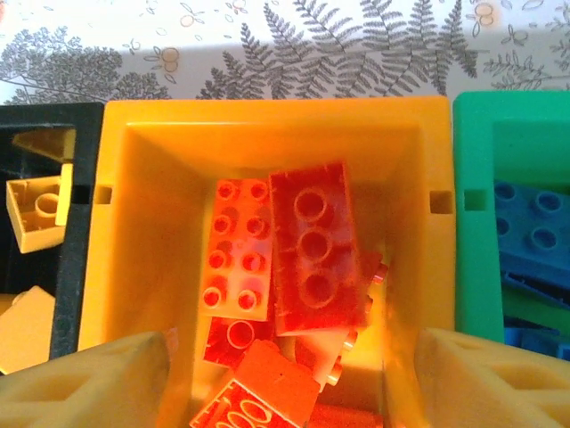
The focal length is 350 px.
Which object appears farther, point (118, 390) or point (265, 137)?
point (265, 137)

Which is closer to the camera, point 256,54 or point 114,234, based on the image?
point 114,234

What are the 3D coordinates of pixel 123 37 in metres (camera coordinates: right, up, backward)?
(-0.105, 0.112, -0.219)

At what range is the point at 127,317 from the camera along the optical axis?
0.13m

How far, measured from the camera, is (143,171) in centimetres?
13.5

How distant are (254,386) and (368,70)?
16.9cm

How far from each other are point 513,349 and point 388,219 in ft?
0.31

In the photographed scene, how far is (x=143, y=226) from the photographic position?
13.8 centimetres

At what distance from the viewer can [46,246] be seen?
0.19 m

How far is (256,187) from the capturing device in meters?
0.15

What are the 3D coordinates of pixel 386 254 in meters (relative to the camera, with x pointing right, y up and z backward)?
(0.049, -0.020, -0.172)

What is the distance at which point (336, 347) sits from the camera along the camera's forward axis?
14.6cm

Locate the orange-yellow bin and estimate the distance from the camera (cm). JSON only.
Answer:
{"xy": [151, 232], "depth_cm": 14.3}

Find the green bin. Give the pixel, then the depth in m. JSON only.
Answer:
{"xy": [471, 160], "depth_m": 0.105}

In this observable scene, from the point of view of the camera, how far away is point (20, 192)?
0.604 feet

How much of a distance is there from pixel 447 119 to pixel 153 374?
111mm

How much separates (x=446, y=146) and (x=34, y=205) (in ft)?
0.67

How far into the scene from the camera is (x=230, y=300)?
0.14 metres

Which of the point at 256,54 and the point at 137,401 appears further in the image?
the point at 256,54
